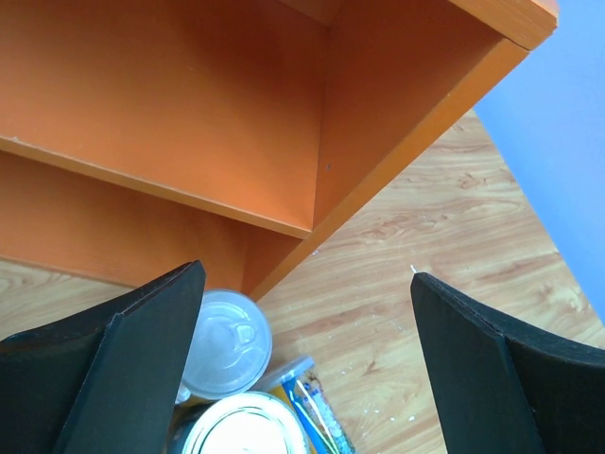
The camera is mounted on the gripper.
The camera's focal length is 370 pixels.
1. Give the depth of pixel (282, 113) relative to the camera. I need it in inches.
approximately 10.6 in
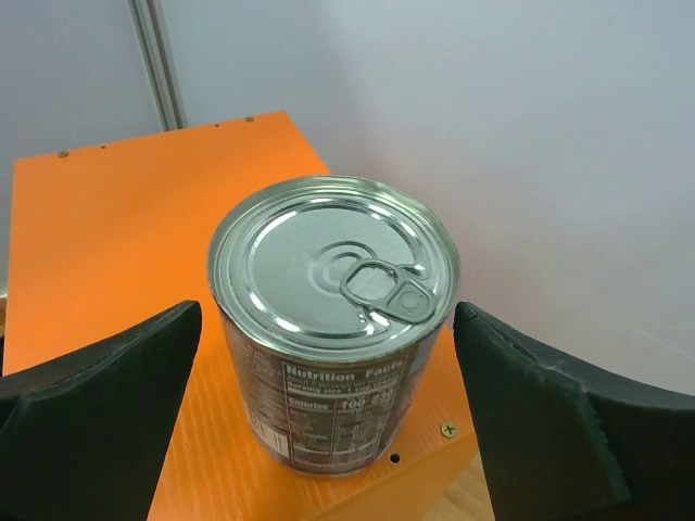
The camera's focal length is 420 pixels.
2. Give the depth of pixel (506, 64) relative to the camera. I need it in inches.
approximately 13.6 in
